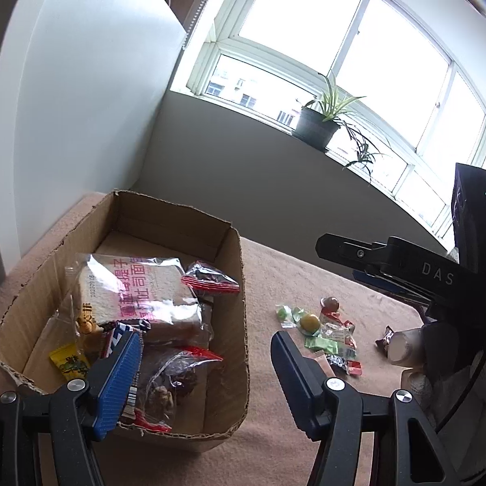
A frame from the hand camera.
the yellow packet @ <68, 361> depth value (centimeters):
16.5
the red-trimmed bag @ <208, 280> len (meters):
0.049
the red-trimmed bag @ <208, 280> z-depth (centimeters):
23.5
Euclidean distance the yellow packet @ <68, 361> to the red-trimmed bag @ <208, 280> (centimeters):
14.5
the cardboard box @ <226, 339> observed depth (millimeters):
213
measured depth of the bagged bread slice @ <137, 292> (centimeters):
21.0
